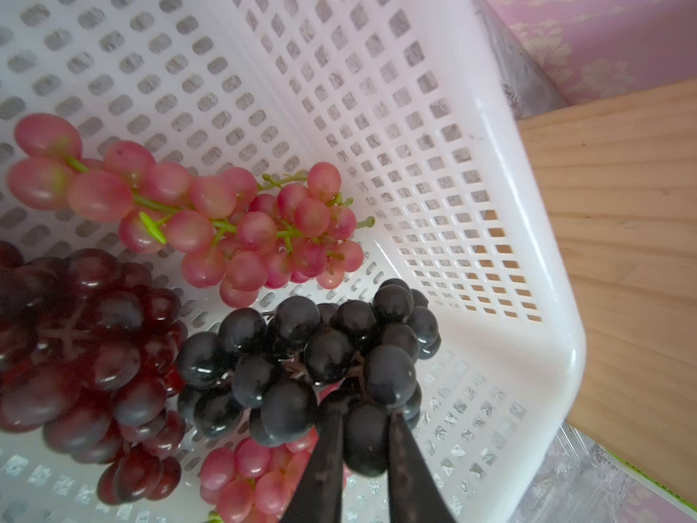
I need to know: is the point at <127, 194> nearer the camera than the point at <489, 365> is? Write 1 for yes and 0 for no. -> 1
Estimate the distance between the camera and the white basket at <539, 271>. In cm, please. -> 14.1 centimeters.
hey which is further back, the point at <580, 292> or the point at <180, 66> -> The point at <580, 292>.
